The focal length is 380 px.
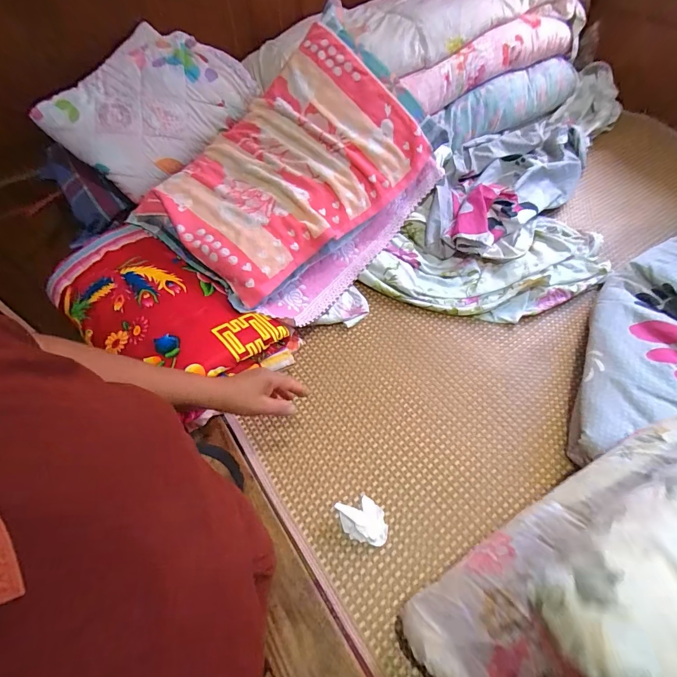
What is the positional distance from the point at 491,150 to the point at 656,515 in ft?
3.619

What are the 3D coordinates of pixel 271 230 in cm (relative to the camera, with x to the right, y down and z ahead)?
(-13.4, -21.7, 75.0)

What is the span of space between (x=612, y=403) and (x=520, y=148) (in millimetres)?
840

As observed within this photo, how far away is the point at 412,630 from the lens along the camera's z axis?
19.13 inches

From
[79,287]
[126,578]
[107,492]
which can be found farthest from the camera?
[79,287]

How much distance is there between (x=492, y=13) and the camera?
104.7 centimetres

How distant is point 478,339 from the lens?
830mm

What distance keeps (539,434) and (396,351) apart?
1.041 feet

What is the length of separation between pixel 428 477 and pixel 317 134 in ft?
2.403

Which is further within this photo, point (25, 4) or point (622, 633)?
point (25, 4)

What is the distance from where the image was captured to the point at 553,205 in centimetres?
103.8

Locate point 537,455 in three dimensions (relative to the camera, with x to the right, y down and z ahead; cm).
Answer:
(36.4, 21.4, 68.6)

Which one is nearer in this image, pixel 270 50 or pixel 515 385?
pixel 515 385

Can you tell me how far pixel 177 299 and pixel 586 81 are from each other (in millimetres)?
1501

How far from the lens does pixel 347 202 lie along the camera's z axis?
80.2cm

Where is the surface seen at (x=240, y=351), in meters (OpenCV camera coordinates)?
(-0.171, 0.023, 0.656)

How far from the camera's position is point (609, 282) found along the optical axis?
841 mm

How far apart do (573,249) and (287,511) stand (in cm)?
90.3

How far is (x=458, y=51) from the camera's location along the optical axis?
1022 millimetres

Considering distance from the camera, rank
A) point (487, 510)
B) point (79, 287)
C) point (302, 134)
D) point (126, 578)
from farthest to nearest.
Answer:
point (302, 134), point (79, 287), point (487, 510), point (126, 578)

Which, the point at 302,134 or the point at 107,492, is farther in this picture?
the point at 302,134

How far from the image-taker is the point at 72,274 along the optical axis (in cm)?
74.5

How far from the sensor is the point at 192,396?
480 mm
